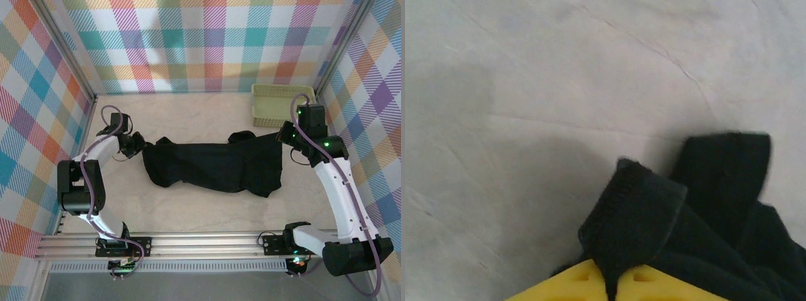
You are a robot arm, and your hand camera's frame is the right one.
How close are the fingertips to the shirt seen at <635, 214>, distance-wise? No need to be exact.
2cm.
